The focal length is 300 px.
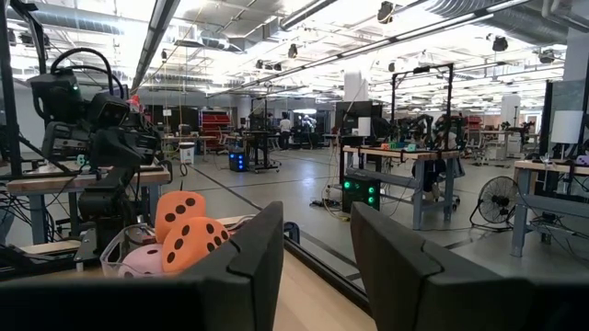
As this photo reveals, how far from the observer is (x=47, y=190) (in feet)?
5.076

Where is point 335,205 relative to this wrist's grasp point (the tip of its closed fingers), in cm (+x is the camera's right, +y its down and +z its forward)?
(54.6, 53.9, 389.1)

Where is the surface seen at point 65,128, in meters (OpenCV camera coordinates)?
(-0.348, -0.054, 0.453)

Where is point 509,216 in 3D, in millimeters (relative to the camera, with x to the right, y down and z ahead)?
(2231, 547, 3066)

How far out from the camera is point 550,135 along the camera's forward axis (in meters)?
2.271

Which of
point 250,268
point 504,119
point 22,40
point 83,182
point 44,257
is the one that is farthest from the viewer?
point 504,119

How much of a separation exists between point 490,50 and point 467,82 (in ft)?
1.942

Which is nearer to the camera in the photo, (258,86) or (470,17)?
(470,17)

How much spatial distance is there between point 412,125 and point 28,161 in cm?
322.6

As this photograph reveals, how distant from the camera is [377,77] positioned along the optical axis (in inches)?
207.02

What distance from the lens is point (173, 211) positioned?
0.492m

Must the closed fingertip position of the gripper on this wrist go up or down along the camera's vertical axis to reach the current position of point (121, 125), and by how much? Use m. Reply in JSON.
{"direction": "up", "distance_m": 0.088}

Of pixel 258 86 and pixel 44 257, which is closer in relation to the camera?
pixel 44 257

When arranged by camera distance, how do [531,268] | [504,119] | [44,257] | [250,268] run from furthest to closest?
[504,119], [531,268], [44,257], [250,268]

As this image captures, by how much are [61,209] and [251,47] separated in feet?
12.687

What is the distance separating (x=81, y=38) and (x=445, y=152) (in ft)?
17.811

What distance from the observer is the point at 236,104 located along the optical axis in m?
6.057

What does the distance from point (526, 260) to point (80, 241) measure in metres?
2.961

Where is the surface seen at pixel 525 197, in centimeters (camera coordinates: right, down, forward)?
(198.3, 28.7, 254.0)

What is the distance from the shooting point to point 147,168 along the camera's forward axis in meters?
1.888

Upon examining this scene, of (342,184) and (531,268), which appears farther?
(342,184)

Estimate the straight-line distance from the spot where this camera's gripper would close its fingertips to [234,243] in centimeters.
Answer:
4.5

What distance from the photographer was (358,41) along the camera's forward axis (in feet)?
17.357

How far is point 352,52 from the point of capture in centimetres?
525.2

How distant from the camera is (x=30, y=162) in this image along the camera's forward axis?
1.846 meters

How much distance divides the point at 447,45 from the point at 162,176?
5.172 meters

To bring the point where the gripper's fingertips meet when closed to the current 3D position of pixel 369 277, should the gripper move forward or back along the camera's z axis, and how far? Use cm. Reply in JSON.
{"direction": "back", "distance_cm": 2.1}
